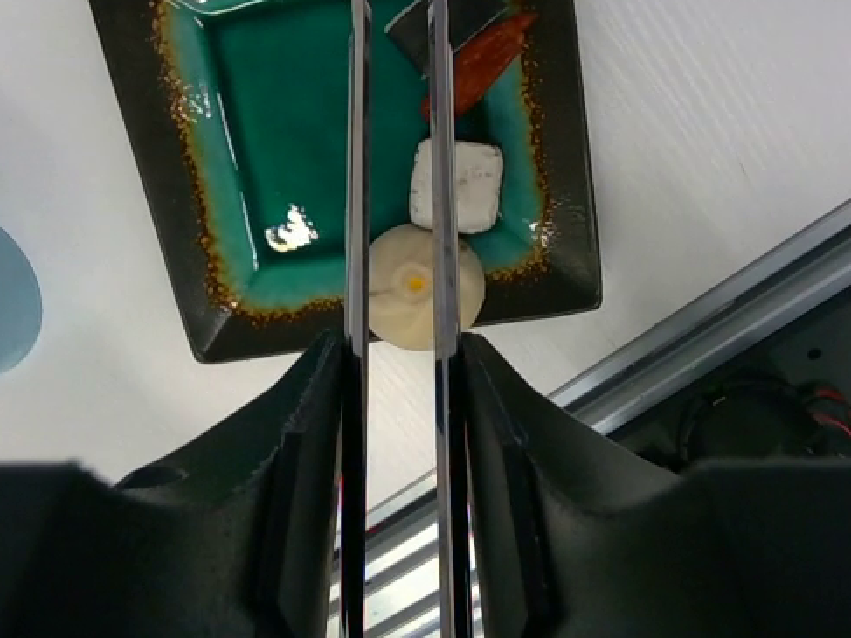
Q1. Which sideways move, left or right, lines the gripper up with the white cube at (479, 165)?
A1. right

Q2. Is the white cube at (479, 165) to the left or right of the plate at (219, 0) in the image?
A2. right

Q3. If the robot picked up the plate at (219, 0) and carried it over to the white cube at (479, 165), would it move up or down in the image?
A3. down

